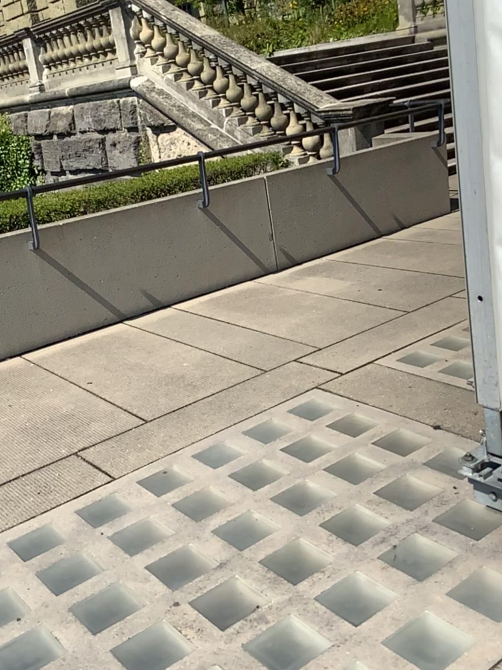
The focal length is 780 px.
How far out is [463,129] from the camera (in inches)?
85.4

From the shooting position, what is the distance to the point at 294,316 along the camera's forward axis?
497 centimetres

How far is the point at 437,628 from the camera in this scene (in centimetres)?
216

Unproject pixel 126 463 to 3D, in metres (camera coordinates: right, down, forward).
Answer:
(-0.53, 0.54, 3.33)

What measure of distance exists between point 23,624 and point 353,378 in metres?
1.98

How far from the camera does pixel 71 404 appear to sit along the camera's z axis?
4081 millimetres

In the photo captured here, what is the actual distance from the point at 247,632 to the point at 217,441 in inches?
47.8

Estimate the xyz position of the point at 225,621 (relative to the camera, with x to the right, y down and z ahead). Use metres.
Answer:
(-0.07, 0.82, 2.31)

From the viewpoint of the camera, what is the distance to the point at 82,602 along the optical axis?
247 centimetres

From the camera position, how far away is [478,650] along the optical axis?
2060mm

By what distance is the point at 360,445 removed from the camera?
318 cm

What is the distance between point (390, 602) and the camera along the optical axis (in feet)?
7.48

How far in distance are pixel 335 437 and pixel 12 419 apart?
1.72 meters

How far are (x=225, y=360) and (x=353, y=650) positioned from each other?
240 cm

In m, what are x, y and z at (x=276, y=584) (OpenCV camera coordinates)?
(0.08, 0.76, 2.43)

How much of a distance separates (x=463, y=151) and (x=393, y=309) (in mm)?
2604

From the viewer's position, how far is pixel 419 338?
4.21 m
